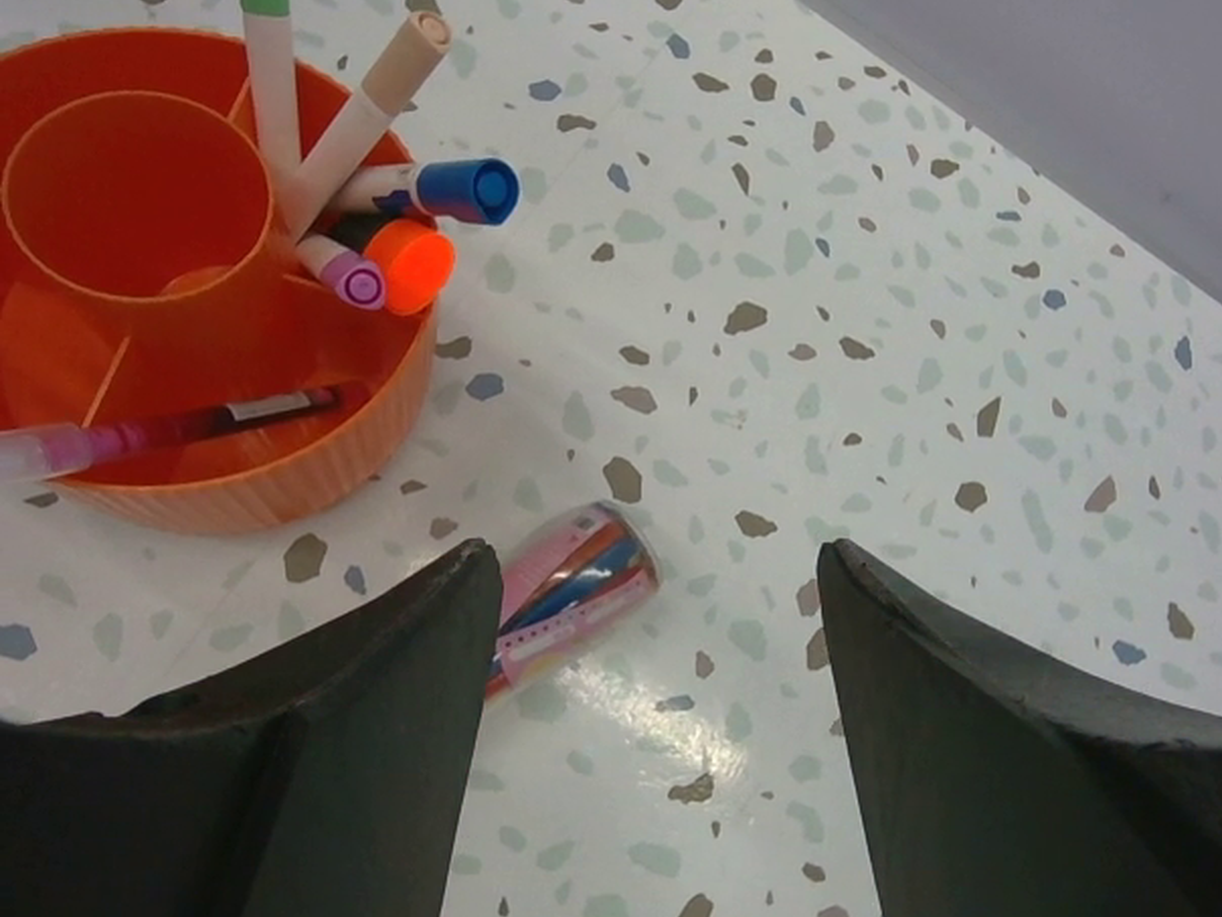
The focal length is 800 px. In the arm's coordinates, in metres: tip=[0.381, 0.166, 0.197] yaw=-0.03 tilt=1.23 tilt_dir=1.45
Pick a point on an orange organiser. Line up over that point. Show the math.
Orange organiser: pixel (150, 235)
Going straight down, the gripper lands at: (553, 645)
Error right in the image ≈ -0.140 m
Error up in the image ≈ 0.118 m
Image right, in the arm's axes = (cos(yaw), sin(yaw)) = (cos(-0.03), sin(-0.03)) = (1.000, -0.030)
Image up, in the arm's axes = (-sin(yaw), cos(yaw)) = (0.030, 1.000)
Move = error right × image right + error up × image up = -0.140 × (1.000, -0.030) + 0.118 × (0.030, 1.000) = (-0.136, 0.122) m
New position = tip + move = (0.381, 0.166) + (-0.136, 0.122) = (0.245, 0.288) m
Distance to move = √((-0.136)² + 0.122²) = 0.183 m
Lined up before moving (within 0.02 m)? 0.183 ≥ 0.02, so no
